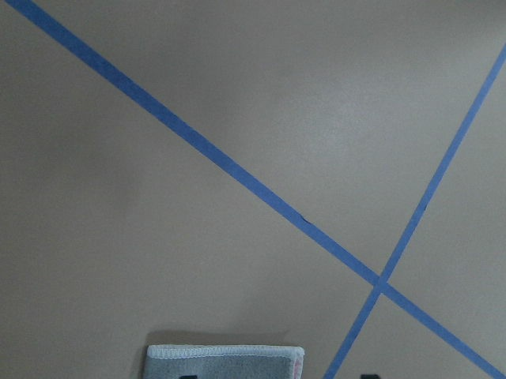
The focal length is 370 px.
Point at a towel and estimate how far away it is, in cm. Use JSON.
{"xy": [168, 361], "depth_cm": 25.4}
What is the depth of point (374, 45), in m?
0.312
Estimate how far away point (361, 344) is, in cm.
31.8
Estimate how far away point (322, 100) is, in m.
0.296
